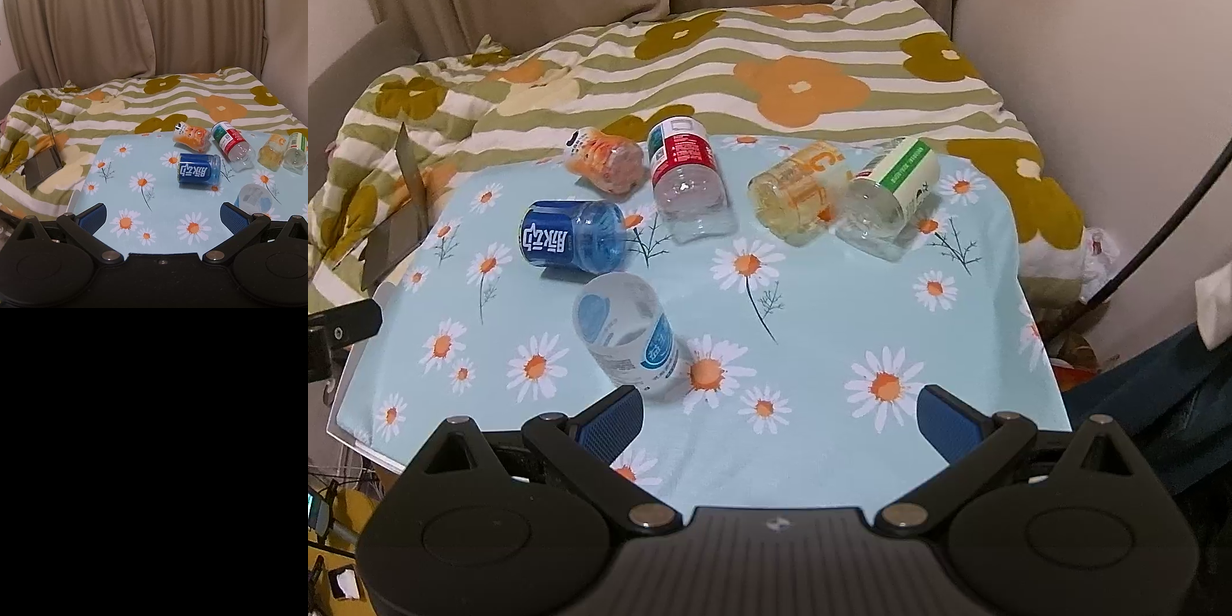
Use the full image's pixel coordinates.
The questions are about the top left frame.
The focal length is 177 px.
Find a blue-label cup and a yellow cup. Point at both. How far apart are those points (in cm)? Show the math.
Blue-label cup: pixel (199, 171), depth ≈ 33.9 cm
Yellow cup: pixel (271, 152), depth ≈ 36.3 cm
Gap across the image ≈ 19.2 cm
Depth gap = 36.3 − 33.9 = 2.4 cm
Straight-line distance = √(gap across the image² + depth gap²) = √(19.2² + 2.4²) = 19.3 cm
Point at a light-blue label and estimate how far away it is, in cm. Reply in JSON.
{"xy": [253, 198], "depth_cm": 26.8}
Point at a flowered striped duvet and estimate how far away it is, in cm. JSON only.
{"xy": [143, 102], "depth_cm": 103.1}
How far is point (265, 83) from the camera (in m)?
1.22
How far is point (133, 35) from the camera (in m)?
1.06
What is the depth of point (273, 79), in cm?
110.0
